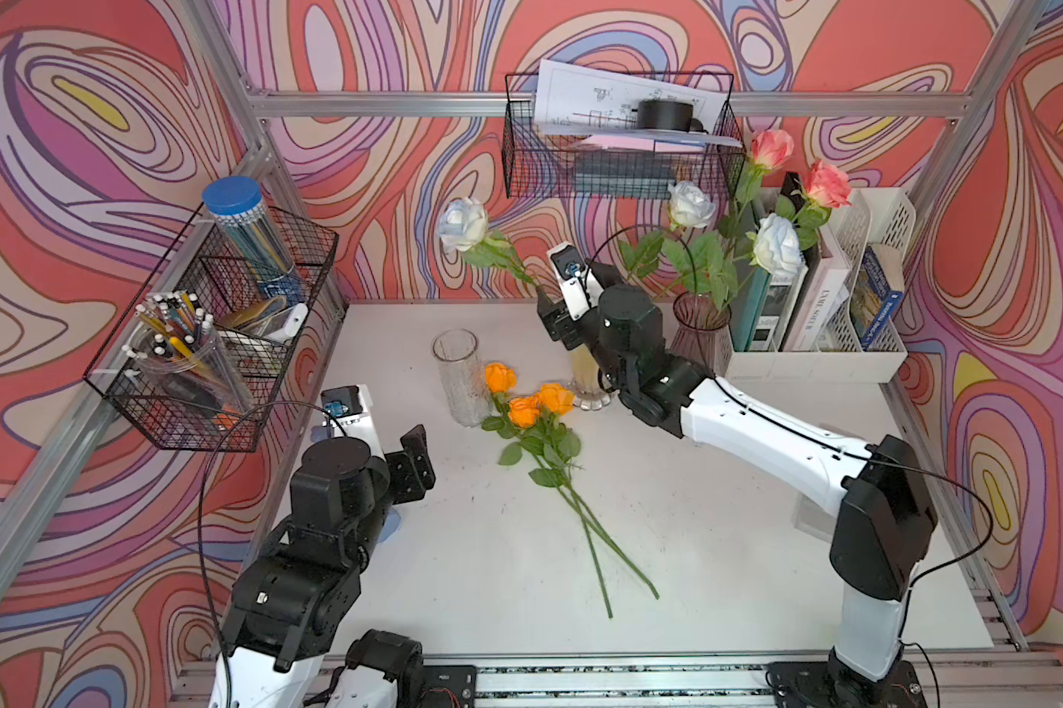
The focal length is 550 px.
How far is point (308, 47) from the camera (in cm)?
86.1
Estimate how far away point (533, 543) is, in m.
0.912
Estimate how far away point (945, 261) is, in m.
1.030
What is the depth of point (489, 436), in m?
1.003
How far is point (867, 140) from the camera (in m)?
0.987
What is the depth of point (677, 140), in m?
0.841
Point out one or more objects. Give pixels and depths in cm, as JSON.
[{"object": "white printed paper sheets", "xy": [567, 95], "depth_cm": 86.5}, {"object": "white book", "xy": [829, 281], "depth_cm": 91.4}, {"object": "black tape roll", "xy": [665, 115], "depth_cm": 83.5}, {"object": "green folder", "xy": [753, 280], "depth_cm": 89.7}, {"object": "black wire pen basket", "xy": [217, 343], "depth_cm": 67.1}, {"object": "blue lid pencil jar", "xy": [237, 201], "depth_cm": 70.3}]
